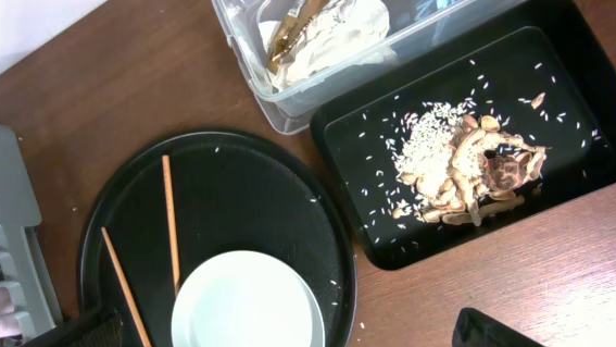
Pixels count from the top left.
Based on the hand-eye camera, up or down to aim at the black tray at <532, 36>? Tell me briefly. Move up in the image.
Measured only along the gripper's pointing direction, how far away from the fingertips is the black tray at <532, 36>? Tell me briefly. Roughly 333 millimeters.
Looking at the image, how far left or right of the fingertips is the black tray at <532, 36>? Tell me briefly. My estimate is 258 millimeters right.
